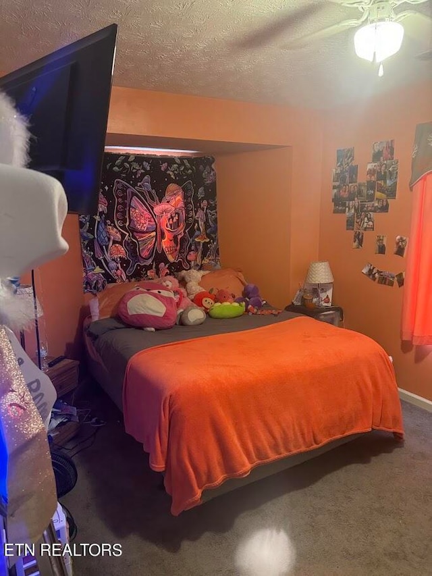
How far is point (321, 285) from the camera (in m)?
3.54
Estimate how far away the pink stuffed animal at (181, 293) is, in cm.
347.5
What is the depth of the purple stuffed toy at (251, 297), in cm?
362.5
